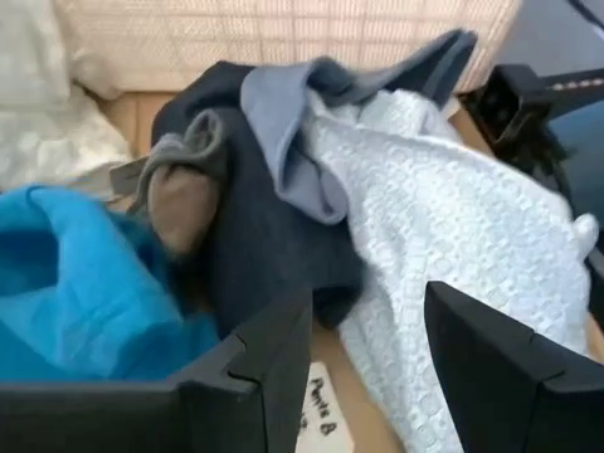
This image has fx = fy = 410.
Please compute the straight-line distance between the point at x=588, y=243 and the point at x=269, y=429. Answer in millimetres. No need to be exact. 205
whats closer to the camera the point at x=269, y=429 or the point at x=355, y=92 point at x=269, y=429
please estimate depth for the point at x=384, y=311
Answer in millimetres. No need to be exact. 189
How far apart are the point at x=473, y=79 and the point at x=271, y=28 in real space, point to point? Answer in millimetres. No need to be exact. 172
what is distance of the point at x=473, y=79 to the camera
Answer in millimetres. No need to be exact. 335
Please determine whether the point at x=105, y=92 is closer to the camera than the point at x=588, y=243. Yes or no? No.
Distance of the point at x=271, y=28 from the lens? Answer in millimetres. No need to be exact. 307
How far from the point at x=105, y=92 is the point at x=355, y=92? Answer in millimetres. No need to be exact. 213
